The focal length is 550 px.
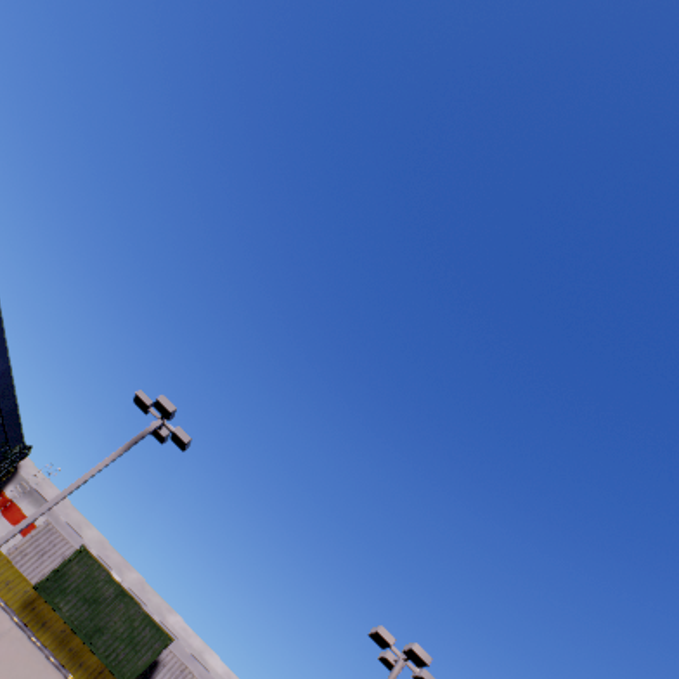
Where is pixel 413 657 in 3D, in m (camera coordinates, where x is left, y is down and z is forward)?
(-2.13, 9.41, 15.90)

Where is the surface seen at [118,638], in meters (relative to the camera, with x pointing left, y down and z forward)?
(10.29, 13.92, 24.78)

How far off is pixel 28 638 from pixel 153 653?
6.64 m

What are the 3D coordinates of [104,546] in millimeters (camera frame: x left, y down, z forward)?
(15941, 14113, 36432)

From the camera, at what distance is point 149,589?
118 feet

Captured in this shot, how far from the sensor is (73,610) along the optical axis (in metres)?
24.8

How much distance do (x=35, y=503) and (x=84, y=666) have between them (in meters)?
16.0

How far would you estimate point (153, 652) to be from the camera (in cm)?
2495

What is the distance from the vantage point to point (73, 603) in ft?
81.8

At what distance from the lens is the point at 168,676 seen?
2674 centimetres

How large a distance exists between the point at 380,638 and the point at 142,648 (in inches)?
564

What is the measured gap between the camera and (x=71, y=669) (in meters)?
23.7

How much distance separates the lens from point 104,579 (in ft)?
85.1

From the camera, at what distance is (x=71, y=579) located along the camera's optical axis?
83.6ft

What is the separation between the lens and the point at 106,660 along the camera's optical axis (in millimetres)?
24112
